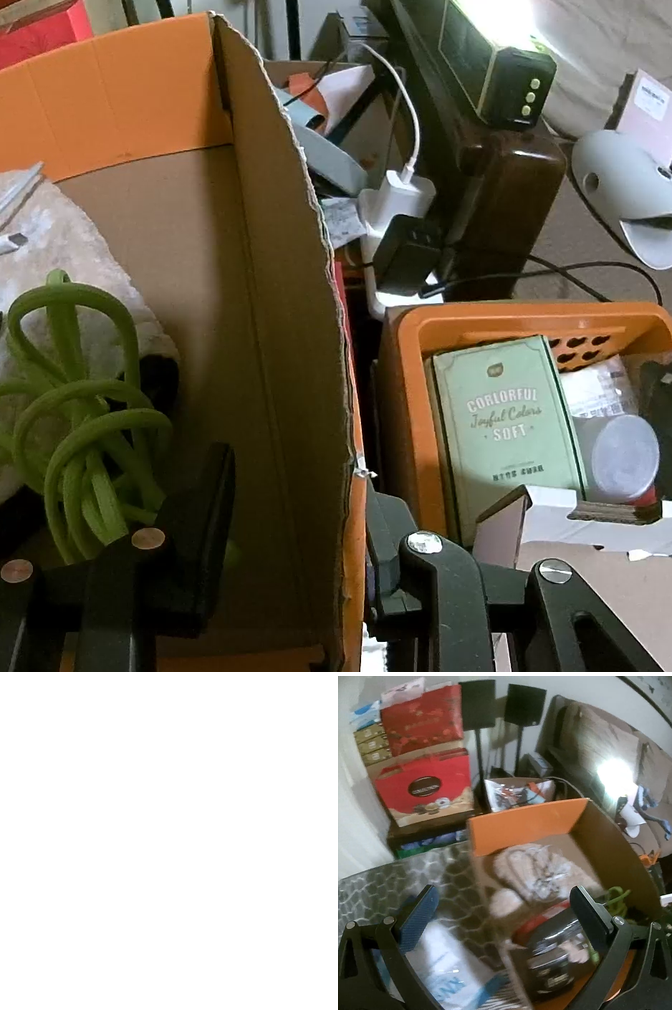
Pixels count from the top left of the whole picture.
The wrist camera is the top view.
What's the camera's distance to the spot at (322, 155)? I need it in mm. Maybe 499 millimeters.
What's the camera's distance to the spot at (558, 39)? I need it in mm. Maybe 513 millimeters.
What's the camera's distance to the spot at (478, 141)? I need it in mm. Maybe 328 millimeters.
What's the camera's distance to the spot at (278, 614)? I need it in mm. Maybe 128 millimeters.
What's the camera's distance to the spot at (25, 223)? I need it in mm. Maybe 166 millimeters.
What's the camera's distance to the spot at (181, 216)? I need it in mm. Maybe 222 millimeters.
